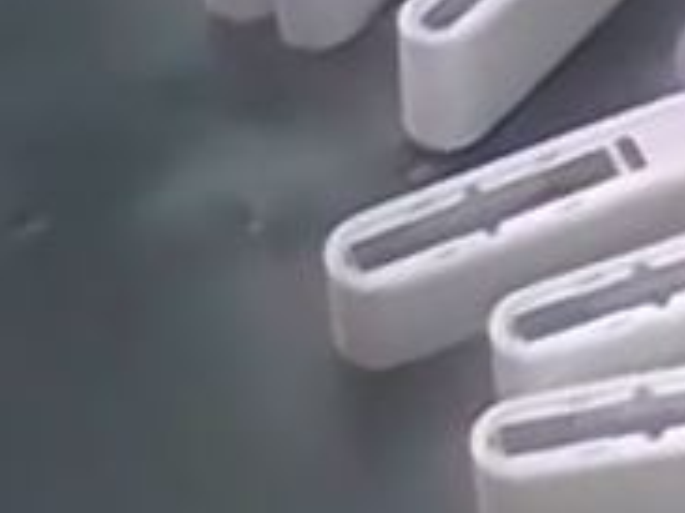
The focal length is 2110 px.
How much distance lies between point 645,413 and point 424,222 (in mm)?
68

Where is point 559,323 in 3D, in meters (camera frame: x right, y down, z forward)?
(0.047, 0.015, 0.456)

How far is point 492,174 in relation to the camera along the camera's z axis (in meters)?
0.474

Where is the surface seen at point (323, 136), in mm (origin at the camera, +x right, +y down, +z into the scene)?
(-5, -30, 532)

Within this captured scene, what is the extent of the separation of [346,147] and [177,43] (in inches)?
3.33

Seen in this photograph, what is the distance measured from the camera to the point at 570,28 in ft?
1.794

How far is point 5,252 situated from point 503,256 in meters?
0.132

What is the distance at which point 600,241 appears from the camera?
1.541ft

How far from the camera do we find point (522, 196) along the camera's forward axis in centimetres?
47.4

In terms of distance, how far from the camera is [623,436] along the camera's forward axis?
0.436m

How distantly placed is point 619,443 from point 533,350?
3.0 cm

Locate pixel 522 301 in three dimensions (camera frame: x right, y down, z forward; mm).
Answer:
(39, 10, 459)

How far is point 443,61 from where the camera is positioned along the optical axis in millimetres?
520

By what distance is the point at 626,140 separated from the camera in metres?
0.480

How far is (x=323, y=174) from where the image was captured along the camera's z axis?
1.749 ft

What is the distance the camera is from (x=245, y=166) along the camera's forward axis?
52.8 cm
